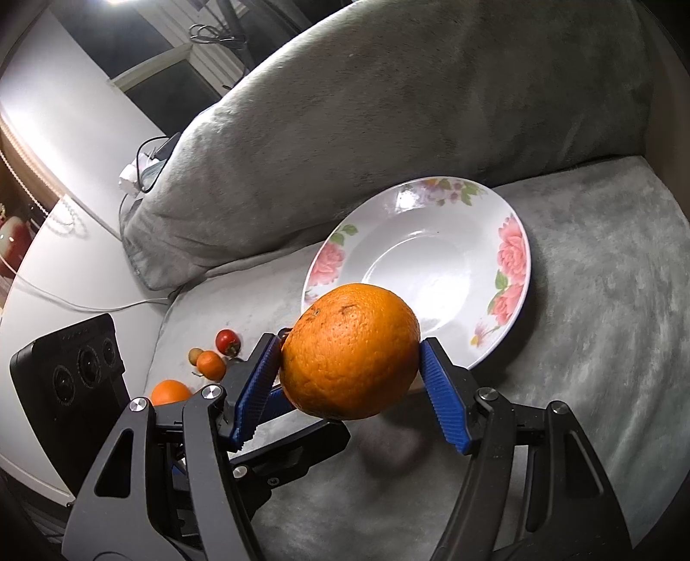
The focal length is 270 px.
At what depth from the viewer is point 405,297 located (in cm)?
20.2

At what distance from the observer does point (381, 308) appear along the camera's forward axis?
109mm

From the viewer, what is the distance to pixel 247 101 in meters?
0.180

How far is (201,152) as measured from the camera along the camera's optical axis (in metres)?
0.223

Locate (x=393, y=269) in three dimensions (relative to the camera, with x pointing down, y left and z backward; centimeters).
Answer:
(-0.2, -4.0, -22.1)

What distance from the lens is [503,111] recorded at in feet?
0.496

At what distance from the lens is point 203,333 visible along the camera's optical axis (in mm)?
362

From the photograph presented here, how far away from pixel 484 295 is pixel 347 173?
0.155 meters

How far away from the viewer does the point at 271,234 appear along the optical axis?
0.317 meters

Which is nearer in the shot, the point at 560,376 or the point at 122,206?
the point at 560,376

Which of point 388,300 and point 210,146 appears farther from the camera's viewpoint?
point 210,146

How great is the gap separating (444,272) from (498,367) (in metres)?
0.082

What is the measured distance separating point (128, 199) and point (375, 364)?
2.071 feet

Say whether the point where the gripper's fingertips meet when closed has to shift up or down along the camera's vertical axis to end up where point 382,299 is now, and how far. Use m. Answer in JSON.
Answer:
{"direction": "up", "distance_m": 0.025}

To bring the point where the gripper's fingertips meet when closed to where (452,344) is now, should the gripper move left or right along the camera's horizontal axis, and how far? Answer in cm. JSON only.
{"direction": "right", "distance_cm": 6.3}

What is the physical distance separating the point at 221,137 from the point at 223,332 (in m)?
0.215

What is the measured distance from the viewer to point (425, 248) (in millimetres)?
212

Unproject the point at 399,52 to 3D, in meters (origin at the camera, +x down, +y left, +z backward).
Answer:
(-0.153, -0.037, -0.135)

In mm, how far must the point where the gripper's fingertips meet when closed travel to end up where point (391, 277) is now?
102

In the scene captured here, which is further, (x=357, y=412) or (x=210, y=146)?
(x=210, y=146)

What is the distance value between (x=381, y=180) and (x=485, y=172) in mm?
97

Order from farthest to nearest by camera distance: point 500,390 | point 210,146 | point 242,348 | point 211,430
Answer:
point 242,348
point 210,146
point 500,390
point 211,430

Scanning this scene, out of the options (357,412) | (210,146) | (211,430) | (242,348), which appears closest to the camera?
(211,430)

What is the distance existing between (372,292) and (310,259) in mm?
195

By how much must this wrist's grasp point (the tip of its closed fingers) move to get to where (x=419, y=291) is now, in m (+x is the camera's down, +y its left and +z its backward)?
(-0.022, -0.054, -0.068)

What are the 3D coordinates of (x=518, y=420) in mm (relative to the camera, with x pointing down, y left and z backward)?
(49, -56, -63)

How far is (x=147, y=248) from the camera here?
0.431 metres
